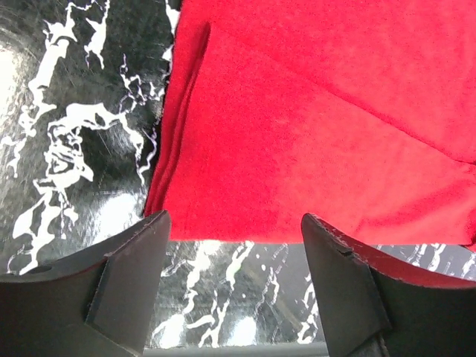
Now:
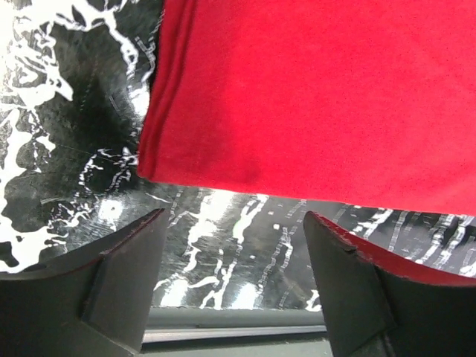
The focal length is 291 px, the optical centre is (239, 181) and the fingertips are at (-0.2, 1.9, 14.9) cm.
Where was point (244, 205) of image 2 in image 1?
[234, 251]
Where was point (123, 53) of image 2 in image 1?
[133, 142]
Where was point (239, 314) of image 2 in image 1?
[234, 351]
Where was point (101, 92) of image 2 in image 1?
[115, 172]
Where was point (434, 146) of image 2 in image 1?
[398, 188]
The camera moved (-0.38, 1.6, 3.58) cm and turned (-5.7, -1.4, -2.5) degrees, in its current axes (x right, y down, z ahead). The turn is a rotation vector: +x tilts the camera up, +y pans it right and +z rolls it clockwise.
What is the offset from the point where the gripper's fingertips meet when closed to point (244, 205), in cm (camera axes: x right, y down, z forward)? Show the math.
In image 1: (234, 251)
Lens distortion: small
With the camera's turn undone = (234, 251) rotated by (5.7, 1.4, 2.5) degrees = (239, 221)
Parallax in y = 221 - 205 = 16 px
Pixels from centre = 221 - 181 = 40 px
Depth = (focal length × move down - pixels from centre × move ahead) / parallax = (291 × 1.6 - 40 × 3.58) / 16 = (465.6 - 143.2) / 16 = 322.4 / 16 = 20.1 cm
Right of the camera = (x - centre x) × depth / focal length = (244 - 239) × 20.1 / 291 = 0.3 cm
Down from the camera = (y - centre y) × depth / focal length = (205 - 181) × 20.1 / 291 = 1.7 cm
From the fingertips = (right, down, depth) - fingertips = (0.3, 1.7, 20.1) - (-0.2, 1.9, 14.9) = (0.5, -0.2, 5.2) cm
Would the fingertips close on that exact spot? no
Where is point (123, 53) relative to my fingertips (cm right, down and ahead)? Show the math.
In image 1: (133, 142)
Lens distortion: small
With the camera's turn undone = (133, 142) rotated by (5.7, 1.4, 2.5) degrees = (141, 108)
Parallax in y = 108 - 53 = 55 px
Pixels from centre = 108 - 181 = -73 px
Depth = (focal length × move down - pixels from centre × move ahead) / parallax = (291 × 1.6 - (-73) × 3.58) / 55 = (465.6 - (-261.34)) / 55 = 726.94 / 55 = 13.2 cm
Right of the camera = (x - centre x) × depth / focal length = (123 - 239) × 13.2 / 291 = -5.3 cm
Down from the camera = (y - centre y) × depth / focal length = (53 - 181) × 13.2 / 291 = -5.8 cm
From the fingertips = (right, down, depth) - fingertips = (-5.3, -5.8, 13.2) - (-0.2, 1.9, 14.9) = (-5.1, -7.7, -1.7) cm
Would the fingertips close on that exact spot? no
